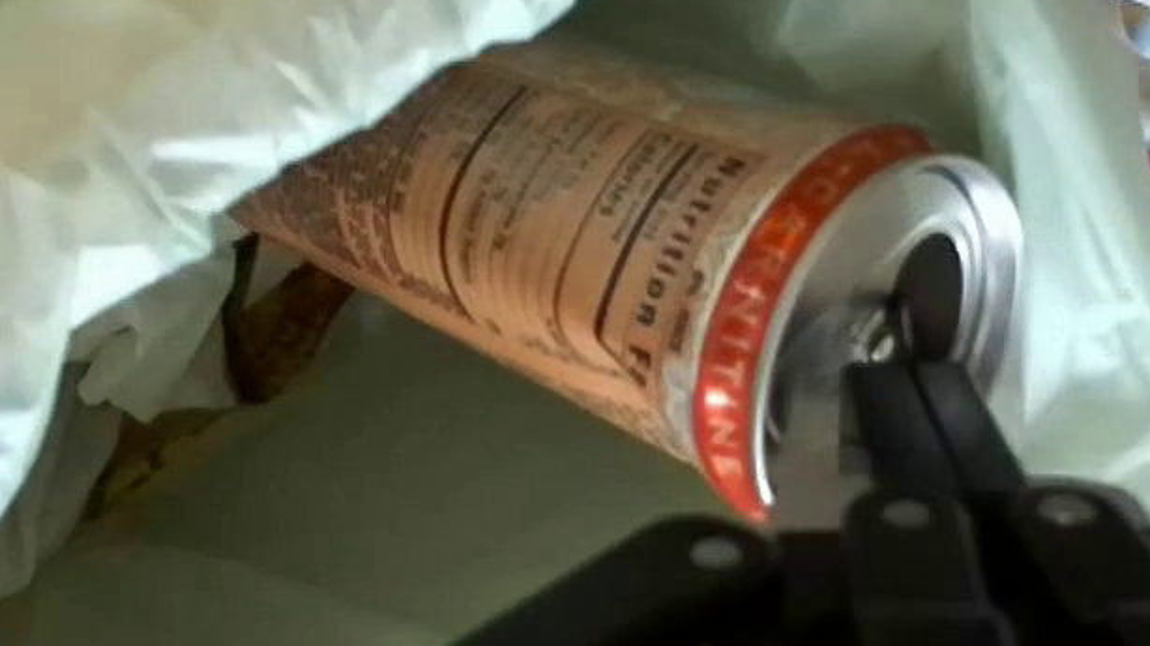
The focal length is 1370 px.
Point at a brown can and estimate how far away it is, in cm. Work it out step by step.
Location: (545, 231)
Edges: (562, 394), (738, 90)
Size in pixels = √((738 − 562)² + (394 − 90)²) = 351 px
Real size ≈ 4.6 cm
Depth = focal length × real size ÷ size in pixels = 1370 × 4.6 ÷ 351 = 18.0 cm
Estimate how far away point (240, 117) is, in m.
0.135
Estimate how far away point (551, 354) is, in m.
0.179
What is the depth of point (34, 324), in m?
0.133
